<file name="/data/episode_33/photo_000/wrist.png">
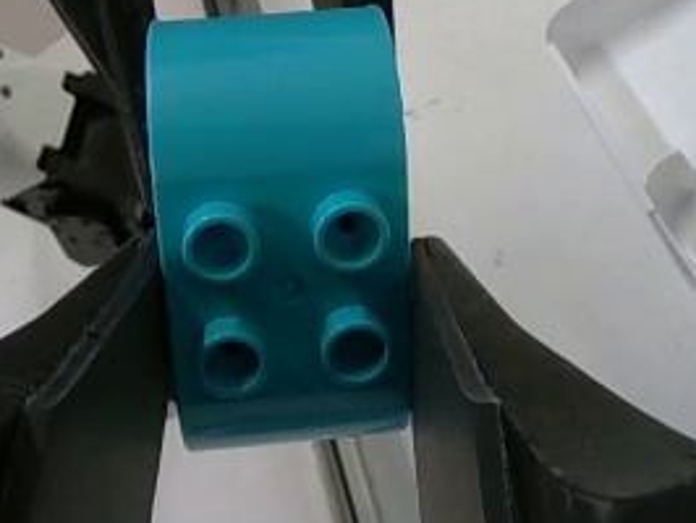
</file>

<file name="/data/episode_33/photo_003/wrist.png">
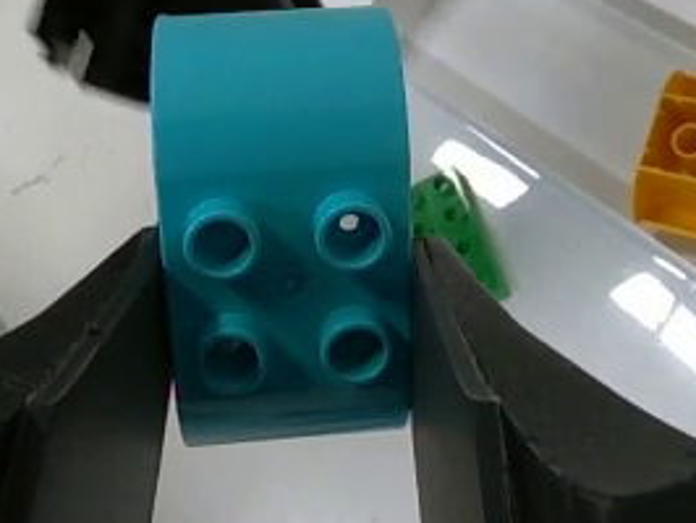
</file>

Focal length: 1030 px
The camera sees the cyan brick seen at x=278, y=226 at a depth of 5.1in.
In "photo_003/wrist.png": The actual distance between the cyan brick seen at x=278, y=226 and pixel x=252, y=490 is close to 14.6in.
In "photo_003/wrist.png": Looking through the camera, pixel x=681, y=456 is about 2.9in away.
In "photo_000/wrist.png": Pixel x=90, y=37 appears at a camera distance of 7.6in.
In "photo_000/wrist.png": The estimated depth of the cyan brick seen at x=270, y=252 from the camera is 5.1in.
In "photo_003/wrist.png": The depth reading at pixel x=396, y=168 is 5.1in.
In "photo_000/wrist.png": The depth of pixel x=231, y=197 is 5.0in.
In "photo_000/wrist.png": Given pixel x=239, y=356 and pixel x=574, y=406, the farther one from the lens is pixel x=239, y=356.
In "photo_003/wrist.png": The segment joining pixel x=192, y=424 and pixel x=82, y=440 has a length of 1.9in.
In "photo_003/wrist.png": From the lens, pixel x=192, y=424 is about 5.5in away.
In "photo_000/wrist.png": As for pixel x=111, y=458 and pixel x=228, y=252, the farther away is pixel x=228, y=252.
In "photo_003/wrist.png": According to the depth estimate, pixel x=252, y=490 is 19.1in from the camera.
